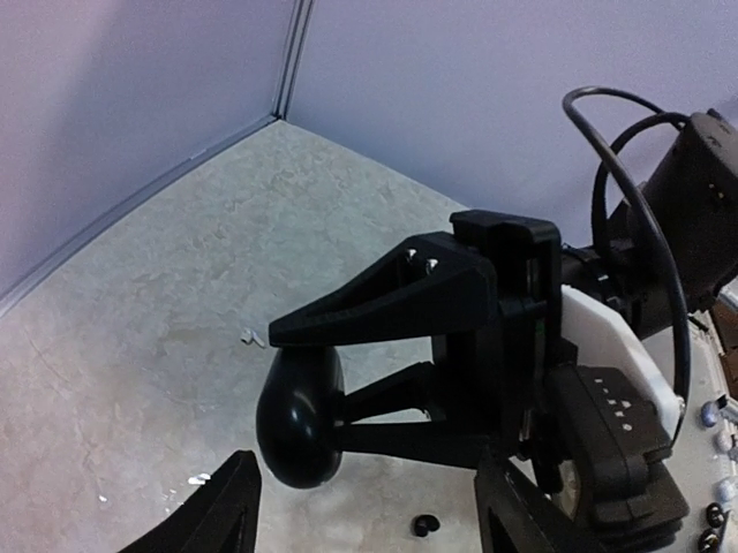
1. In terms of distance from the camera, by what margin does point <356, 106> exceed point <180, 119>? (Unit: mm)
235 mm.
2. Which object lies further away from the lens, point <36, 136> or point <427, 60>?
Point <427, 60>.
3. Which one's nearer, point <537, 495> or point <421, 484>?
Point <537, 495>.
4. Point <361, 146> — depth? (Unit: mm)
868 mm.
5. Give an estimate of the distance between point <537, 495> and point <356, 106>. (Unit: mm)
853 mm.
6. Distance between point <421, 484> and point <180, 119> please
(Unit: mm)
644 mm.
